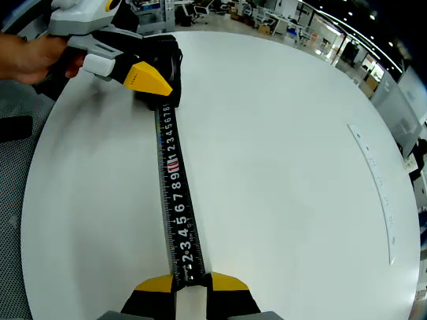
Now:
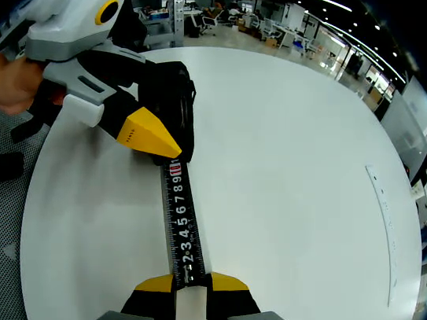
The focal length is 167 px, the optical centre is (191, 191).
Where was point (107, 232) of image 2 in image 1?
[106, 165]
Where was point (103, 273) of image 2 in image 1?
[99, 200]
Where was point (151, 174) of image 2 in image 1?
[147, 120]
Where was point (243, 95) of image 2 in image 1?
[227, 66]
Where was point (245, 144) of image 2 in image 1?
[227, 98]
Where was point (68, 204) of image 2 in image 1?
[72, 151]
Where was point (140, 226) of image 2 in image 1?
[136, 156]
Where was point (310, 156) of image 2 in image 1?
[288, 110]
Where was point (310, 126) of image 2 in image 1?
[290, 90]
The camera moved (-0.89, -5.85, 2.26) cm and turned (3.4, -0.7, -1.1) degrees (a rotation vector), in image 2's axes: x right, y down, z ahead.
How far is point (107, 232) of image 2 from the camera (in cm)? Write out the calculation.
Same point in image 1: (106, 165)
Lens distortion: too large to triangulate
Depth by eye ~ 13.9 cm
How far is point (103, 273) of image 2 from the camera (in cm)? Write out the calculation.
Same point in image 1: (99, 200)
Lens distortion: too large to triangulate
Depth by eye ~ 12.3 cm
